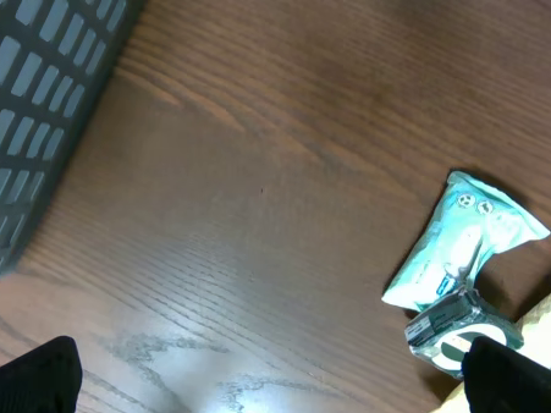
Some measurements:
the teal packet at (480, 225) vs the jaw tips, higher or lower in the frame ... Higher
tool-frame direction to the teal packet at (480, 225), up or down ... Down
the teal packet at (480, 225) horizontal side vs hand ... Right
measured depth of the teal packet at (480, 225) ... 12.2 in
